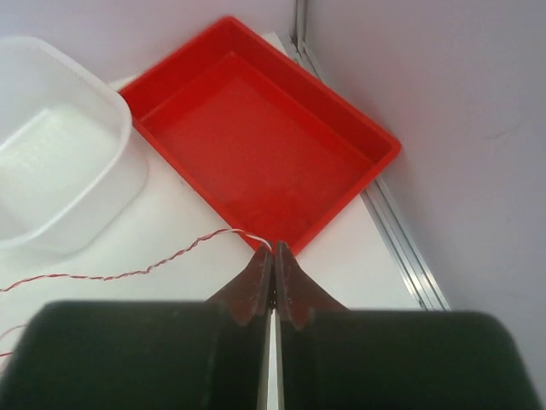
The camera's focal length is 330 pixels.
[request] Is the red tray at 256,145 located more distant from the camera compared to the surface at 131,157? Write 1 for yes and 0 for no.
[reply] 1
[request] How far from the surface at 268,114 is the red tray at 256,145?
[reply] 7.3 centimeters.
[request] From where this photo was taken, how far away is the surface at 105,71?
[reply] 67.5 centimeters.
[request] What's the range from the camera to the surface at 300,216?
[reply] 58.0 centimeters.
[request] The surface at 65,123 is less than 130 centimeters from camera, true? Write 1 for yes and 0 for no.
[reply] 1
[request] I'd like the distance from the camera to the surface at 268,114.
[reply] 65.7 centimeters.
